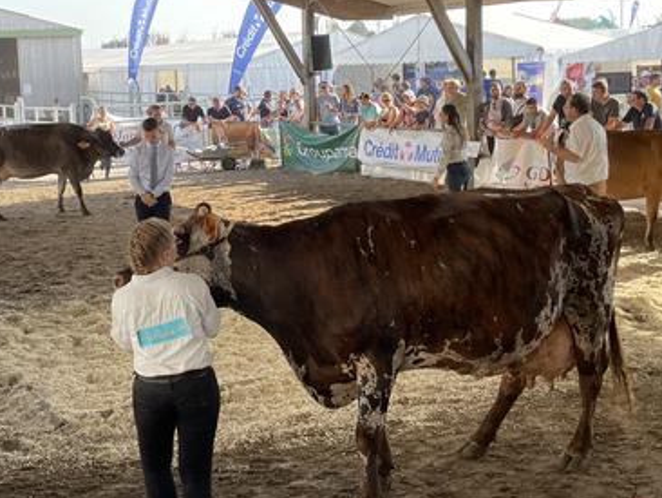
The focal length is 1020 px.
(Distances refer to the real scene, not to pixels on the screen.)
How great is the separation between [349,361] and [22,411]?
9.28 ft

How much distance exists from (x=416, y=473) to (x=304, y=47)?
740 inches

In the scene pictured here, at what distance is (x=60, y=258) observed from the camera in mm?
12063

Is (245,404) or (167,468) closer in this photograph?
(167,468)

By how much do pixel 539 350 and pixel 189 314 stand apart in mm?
2304

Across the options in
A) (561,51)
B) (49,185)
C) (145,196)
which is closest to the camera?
(145,196)

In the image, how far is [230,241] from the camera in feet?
16.0

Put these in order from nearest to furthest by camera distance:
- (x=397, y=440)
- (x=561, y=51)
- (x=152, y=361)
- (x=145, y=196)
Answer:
1. (x=152, y=361)
2. (x=397, y=440)
3. (x=145, y=196)
4. (x=561, y=51)

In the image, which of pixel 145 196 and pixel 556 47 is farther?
pixel 556 47

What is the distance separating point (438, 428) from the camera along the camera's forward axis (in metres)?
6.13

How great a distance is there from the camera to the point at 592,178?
9799 millimetres

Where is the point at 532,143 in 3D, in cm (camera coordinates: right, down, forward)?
(276, -146, 1430)

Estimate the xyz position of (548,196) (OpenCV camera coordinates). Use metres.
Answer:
(1.17, -0.29, 5.66)

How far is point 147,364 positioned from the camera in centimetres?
409

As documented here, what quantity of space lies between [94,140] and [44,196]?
2780 mm

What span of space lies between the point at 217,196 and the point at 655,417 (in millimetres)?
12511

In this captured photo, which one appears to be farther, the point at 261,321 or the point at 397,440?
the point at 397,440

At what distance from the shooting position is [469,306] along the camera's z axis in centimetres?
513

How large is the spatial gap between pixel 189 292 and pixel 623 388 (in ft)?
9.28

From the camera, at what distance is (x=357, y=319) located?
4.85 meters

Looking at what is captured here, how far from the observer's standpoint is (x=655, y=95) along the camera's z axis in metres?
19.7

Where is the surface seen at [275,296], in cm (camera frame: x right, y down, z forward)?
(-26, 22, 484)

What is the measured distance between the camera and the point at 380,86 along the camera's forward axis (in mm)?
28999
